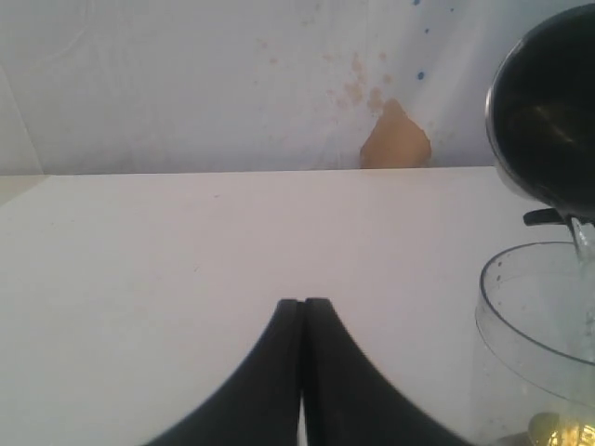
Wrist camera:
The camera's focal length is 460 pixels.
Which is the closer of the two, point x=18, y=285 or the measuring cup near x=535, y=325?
The measuring cup near x=535, y=325

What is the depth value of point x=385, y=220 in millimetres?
479 mm

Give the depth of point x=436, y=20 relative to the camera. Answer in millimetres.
533 mm

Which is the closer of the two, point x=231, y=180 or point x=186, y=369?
Point x=186, y=369

